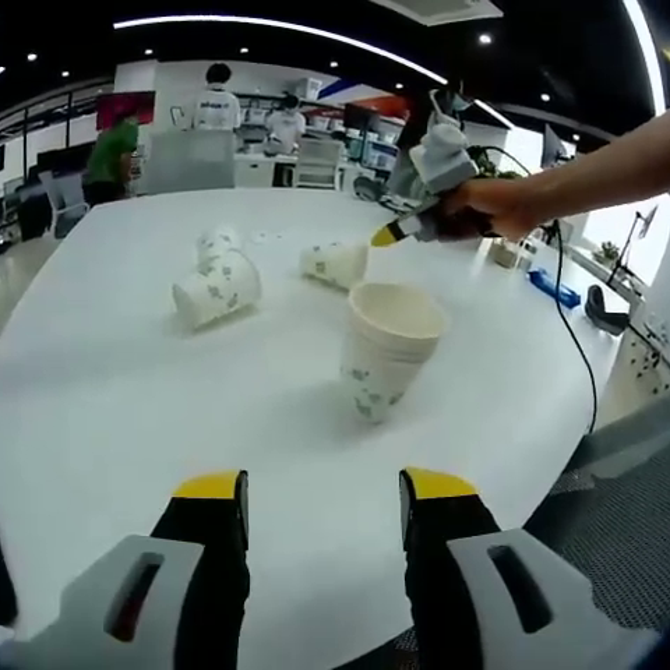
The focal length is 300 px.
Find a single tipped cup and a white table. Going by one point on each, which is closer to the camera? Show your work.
Single tipped cup: at (334, 264), depth ≈ 41.9 cm
White table: at (108, 405), depth ≈ 21.7 cm
Depths: 21.7 < 41.9
Closer to the camera: white table
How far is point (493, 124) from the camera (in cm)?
383.1
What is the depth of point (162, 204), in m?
0.774
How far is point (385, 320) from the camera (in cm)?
23.3
